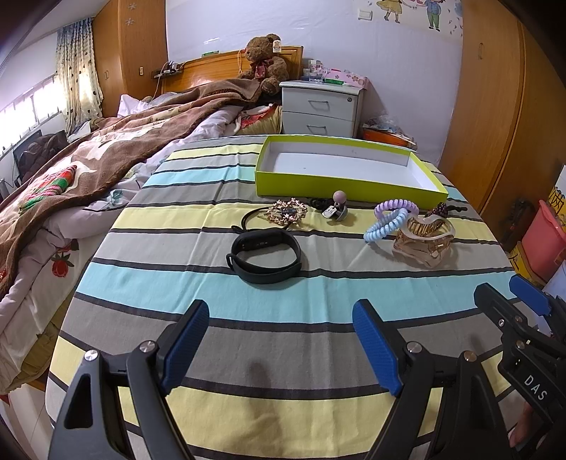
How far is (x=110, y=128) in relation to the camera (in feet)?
3.377

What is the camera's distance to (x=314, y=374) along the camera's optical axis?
12.9cm

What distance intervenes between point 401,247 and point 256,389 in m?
0.184

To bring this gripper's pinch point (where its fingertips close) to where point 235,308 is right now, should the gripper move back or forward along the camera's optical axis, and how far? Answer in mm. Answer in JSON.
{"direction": "forward", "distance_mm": 36}

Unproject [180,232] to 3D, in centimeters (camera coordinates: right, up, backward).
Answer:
(-11.2, 1.2, -22.6)

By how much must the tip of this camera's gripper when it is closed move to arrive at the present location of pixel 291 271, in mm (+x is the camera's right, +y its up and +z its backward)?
(10, 11, -54)

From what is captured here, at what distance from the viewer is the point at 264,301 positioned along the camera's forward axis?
6.72 inches

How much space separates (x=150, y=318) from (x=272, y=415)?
0.125 m

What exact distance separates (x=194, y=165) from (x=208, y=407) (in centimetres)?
35.9

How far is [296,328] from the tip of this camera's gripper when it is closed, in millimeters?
39

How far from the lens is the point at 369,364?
13.0cm

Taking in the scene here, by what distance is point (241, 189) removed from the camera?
0.283m

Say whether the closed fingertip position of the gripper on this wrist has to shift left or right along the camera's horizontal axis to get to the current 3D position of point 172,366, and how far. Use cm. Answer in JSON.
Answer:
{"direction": "left", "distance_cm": 4.0}

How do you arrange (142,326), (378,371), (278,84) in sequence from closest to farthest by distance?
(378,371)
(142,326)
(278,84)

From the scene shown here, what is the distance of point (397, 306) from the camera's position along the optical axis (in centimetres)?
16.5

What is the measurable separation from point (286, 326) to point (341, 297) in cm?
5.3

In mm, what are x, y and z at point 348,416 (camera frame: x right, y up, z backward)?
(46, -114, -105)

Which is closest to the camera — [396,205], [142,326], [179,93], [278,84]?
[142,326]

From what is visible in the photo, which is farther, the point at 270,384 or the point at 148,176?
the point at 148,176

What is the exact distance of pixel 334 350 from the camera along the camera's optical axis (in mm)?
141

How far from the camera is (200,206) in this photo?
259 millimetres

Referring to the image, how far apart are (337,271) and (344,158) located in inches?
9.85

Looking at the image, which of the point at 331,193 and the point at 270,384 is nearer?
the point at 270,384

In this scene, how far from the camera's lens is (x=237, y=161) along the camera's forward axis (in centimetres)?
34.3

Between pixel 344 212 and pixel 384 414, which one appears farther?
pixel 344 212

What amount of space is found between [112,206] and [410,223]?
1.920 feet

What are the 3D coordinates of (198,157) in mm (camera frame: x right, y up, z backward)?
(-156, 165, -372)
